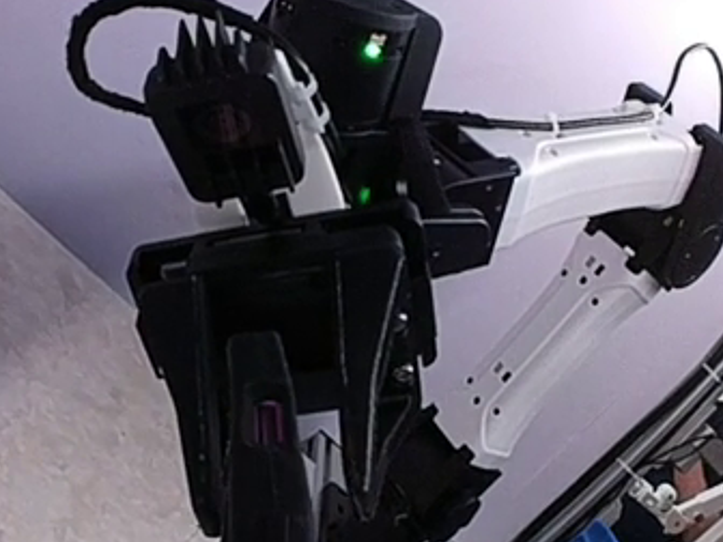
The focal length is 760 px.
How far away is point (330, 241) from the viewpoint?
236mm

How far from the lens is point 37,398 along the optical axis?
0.464m

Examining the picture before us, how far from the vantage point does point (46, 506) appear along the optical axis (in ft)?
1.273

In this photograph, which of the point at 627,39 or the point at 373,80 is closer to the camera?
the point at 373,80

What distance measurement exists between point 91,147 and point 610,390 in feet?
2.068

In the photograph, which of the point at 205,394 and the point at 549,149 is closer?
the point at 205,394

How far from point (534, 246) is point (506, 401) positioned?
256mm

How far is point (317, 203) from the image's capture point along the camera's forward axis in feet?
0.828

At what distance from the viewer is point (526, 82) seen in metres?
0.761

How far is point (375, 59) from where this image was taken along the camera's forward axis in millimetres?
295

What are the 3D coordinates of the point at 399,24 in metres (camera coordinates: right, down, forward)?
(0.017, -0.098, 0.293)

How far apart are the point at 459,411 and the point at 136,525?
0.279 meters

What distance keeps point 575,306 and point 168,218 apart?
1.396 ft

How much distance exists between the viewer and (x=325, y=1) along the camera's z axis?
28.4 cm

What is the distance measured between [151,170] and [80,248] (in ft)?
0.383

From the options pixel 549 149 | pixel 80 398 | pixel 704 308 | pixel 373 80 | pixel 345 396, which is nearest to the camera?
pixel 345 396

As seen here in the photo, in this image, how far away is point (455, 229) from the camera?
0.334m

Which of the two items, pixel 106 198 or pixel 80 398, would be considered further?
pixel 106 198

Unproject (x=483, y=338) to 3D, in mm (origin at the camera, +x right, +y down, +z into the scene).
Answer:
(133, 73, 824)

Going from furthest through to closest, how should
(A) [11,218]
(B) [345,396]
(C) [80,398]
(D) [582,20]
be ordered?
(D) [582,20], (A) [11,218], (C) [80,398], (B) [345,396]

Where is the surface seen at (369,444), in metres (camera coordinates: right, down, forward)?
(0.002, 0.045, 0.197)

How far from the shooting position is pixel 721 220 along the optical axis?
20.73 inches

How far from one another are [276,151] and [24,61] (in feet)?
2.167
